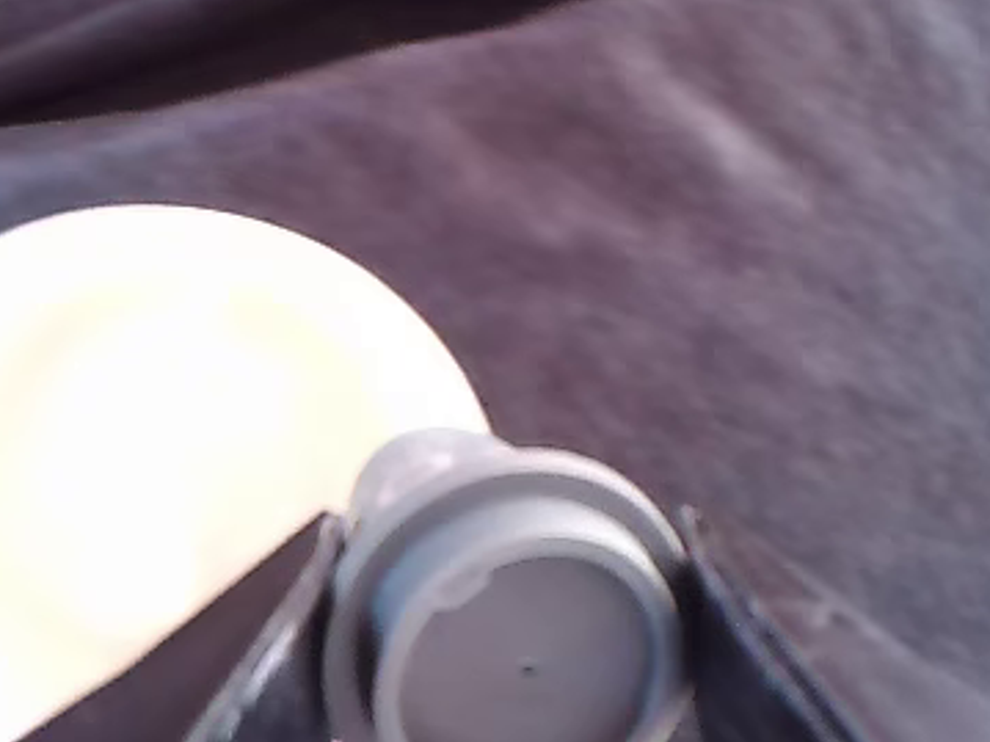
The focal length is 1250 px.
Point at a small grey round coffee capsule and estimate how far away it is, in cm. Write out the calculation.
Location: (500, 660)
Endpoints: (335, 611), (685, 675)
Apparent size = sqrt((685 - 335)^2 + (675 - 611)^2) = 356 px
Real size ≈ 3.2 cm
Distance from the camera = focal length * real size / apparent size = 1250 * 3.2 / 356 = 11.2 cm
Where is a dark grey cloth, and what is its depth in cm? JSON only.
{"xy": [845, 175], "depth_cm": 26.1}
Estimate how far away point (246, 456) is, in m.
0.23
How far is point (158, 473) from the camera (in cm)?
22.7
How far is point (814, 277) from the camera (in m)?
0.26
